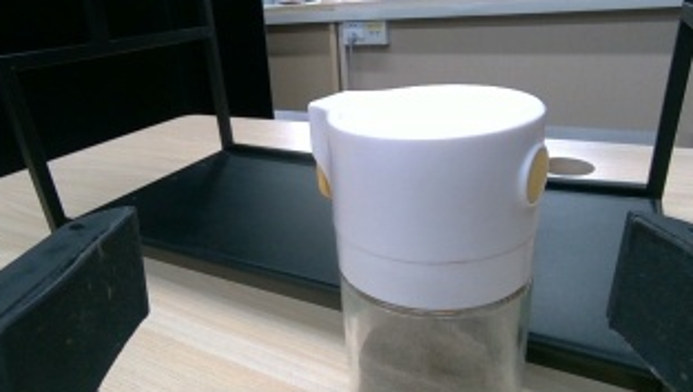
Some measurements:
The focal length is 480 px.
deeper of the point at (295,324) and the point at (492,373):
the point at (295,324)
deeper of the point at (96,229) and the point at (271,362):
the point at (271,362)
deeper of the point at (67,189) and the point at (397,25):
the point at (397,25)
dist the point at (96,229) to the point at (295,324):
7.6 inches
distance from the point at (271,362) to the point at (67,189):
13.2 inches
the point at (233,60) depth:
51.4 inches
